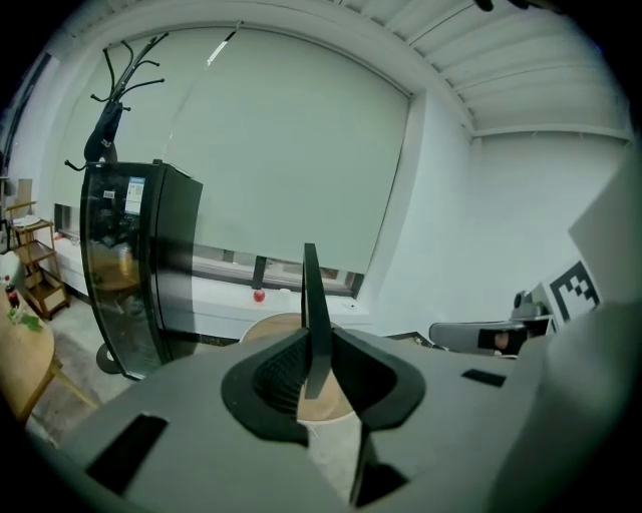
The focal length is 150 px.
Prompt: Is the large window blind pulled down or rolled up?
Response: Mostly pulled down

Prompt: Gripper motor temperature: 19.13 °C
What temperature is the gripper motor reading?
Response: The gripper motor is reading 19.13 °C.

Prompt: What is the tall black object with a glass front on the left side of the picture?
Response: A glass-front cabinet or display fridge

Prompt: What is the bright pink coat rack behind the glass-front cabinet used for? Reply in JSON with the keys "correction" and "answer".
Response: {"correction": "The coat rack is black, not bright pink.", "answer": "It has hooks for hanging things, and something dark is hanging on it."}

Prompt: In terms of distance from the camera, by what margin does point <389, 240> exceed point <240, 193> in centimeters?
Response: Approximately 29.0 centimeters.

Prompt: Which is the closer of the two, point <359, 259> or point <254, 294>?
Response: The closer one is point <254, 294>.

Prompt: Which lies at a shorter distance from the camera: the table at pixel <270, 326> or point <389, 190>?
Response: Going with the table at pixel <270, 326>.

